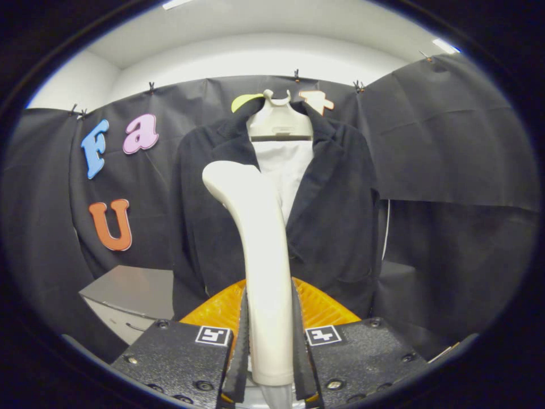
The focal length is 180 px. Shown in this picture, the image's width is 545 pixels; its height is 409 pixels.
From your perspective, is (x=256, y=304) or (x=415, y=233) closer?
(x=256, y=304)

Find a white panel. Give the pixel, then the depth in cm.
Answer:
(287, 167), 32.4 cm

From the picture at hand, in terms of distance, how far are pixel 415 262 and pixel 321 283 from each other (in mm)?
717

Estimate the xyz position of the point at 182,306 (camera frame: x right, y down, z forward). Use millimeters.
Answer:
(-203, 263, 312)

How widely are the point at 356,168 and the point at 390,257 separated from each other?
2.634ft

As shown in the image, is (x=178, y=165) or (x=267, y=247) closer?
(x=267, y=247)

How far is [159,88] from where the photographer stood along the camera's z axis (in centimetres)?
59.9

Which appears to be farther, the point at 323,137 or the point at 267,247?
the point at 323,137

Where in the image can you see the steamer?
(256,250)

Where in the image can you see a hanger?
(279, 122)

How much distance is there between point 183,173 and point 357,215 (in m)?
0.346

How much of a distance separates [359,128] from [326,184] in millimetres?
819

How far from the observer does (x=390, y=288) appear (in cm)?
74.2

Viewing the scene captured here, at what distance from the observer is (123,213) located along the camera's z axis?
0.630 metres

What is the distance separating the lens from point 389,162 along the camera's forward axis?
72.2 centimetres

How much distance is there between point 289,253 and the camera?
1.000ft

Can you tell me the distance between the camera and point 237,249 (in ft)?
0.966

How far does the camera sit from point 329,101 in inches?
32.31

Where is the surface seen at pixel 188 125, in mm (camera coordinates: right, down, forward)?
(-370, -398, 670)

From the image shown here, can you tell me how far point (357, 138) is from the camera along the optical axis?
0.363m

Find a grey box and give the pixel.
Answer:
[131, 295]

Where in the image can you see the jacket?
(330,216)
